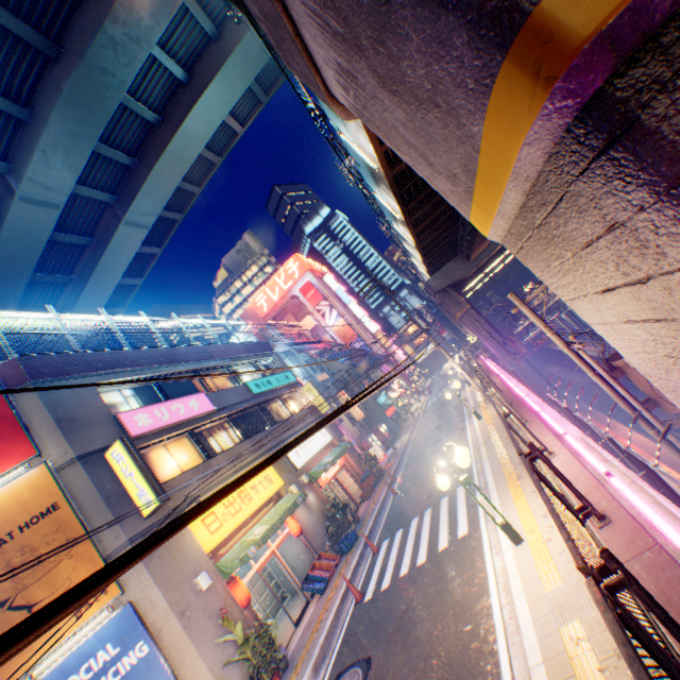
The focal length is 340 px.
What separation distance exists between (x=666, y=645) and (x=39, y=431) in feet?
46.4

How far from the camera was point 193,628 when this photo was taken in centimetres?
944

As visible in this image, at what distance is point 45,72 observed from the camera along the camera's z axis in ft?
50.4

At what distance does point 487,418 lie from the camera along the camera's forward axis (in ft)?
53.6

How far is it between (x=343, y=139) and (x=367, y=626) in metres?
14.3

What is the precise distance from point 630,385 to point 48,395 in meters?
33.6

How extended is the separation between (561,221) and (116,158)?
24.7 m

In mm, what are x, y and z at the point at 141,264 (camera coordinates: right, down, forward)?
(-16310, -6253, 27984)

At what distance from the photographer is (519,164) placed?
7.83ft

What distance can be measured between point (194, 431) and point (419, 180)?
1382 cm

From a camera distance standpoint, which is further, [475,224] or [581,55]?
[475,224]

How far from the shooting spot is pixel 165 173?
21281mm

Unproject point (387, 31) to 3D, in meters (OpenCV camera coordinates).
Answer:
(0.33, -2.18, 2.40)

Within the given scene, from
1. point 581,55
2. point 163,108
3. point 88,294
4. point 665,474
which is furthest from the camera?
point 88,294

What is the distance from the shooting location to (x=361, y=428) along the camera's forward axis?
1283 inches

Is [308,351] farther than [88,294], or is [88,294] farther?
[308,351]

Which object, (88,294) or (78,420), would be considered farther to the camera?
(88,294)

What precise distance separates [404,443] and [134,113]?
27.9 metres

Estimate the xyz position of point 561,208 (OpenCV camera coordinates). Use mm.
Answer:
(1629, -965, 2500)

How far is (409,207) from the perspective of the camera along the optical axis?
1475 centimetres

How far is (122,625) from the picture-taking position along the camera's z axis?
28.9 feet

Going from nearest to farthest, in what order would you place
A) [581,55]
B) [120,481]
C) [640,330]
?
[581,55] < [640,330] < [120,481]

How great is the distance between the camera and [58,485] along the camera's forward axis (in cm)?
979
